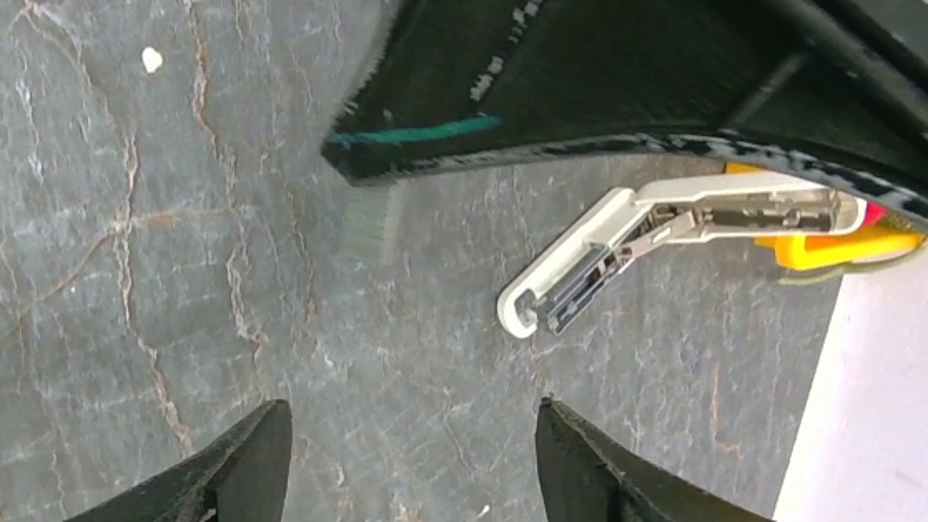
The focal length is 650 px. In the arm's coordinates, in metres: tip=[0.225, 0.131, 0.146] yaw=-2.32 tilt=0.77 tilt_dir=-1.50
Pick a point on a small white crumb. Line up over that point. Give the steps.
Small white crumb: pixel (152, 59)
Spot straight below the gripper: (220, 284)
Gap right in the picture ≈ -0.015 m
Gap up in the picture ≈ 0.082 m
Picture right, in the arm's axes = (cos(yaw), sin(yaw)) = (cos(-2.32), sin(-2.32)) = (-0.681, -0.732)
Picture up, in the arm's axes = (-sin(yaw), cos(yaw)) = (0.732, -0.681)
Move = gap right · picture right + gap up · picture up = -0.015 · (-0.681, -0.732) + 0.082 · (0.732, -0.681) = (0.070, -0.045) m
New position = tip + move = (0.225, 0.131) + (0.070, -0.045) = (0.295, 0.086) m
Length of the move = √(0.070² + (-0.045)²) = 0.083 m
Lined up before the move (within 0.02 m)? 0.083 ≥ 0.02, so no
